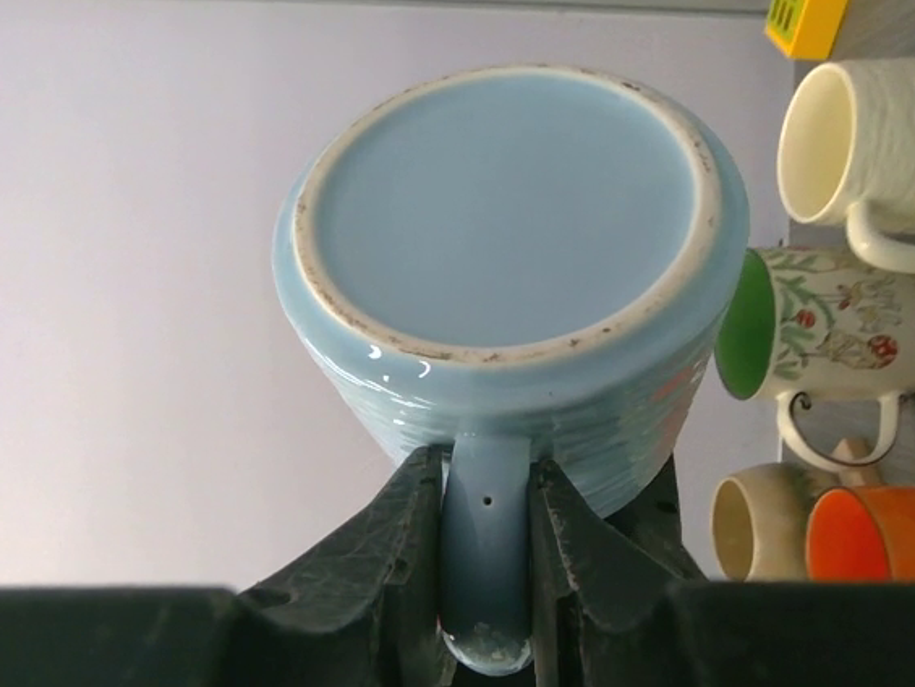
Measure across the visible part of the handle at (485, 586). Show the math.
Physical span ≈ 4.3 cm
Opposite edges: (485, 436), (485, 674)
Span in the image = 674 - 436 = 238 px
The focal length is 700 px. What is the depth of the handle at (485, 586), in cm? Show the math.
Distance from the camera = focal length × physical span / span in the image = 700 × 4.3 / 238 = 12.6 cm
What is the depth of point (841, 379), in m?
0.431
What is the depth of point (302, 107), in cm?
66.2
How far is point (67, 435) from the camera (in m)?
0.685
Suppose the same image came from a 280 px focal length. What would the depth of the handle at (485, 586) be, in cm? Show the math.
Distance from the camera = focal length × physical span / span in the image = 280 × 4.3 / 238 = 5.1 cm
